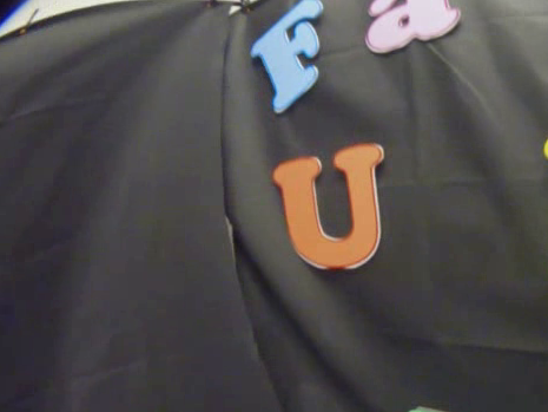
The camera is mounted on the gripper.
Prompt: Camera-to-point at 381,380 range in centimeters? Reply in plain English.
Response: The z-distance from the camera to the point at 381,380 is 84.0cm.

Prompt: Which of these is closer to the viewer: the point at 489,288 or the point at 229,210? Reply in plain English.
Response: Comparing how far the point at 489,288 and the point at 229,210 are from the camera, the nearer is the point at 489,288.

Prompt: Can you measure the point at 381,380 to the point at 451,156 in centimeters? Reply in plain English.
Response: Straight-line distance, the point at 381,380 to the point at 451,156: 65.1cm.

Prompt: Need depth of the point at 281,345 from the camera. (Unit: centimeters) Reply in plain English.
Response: The photo places the point at 281,345 at a depth of 104.8cm.

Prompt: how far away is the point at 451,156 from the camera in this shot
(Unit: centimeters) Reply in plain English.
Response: The point at 451,156 appears at a camera distance of 69.2cm.

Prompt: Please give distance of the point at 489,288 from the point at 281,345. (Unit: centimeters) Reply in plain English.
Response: The actual distance between the point at 489,288 and the point at 281,345 is close to 64.6cm.

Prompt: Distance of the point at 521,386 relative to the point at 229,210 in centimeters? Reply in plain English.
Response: The point at 229,210 and the point at 521,386 sit about 92.2cm from each other.

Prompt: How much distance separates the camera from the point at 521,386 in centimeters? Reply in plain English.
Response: The camera sees the point at 521,386 at a depth of 58.3cm.

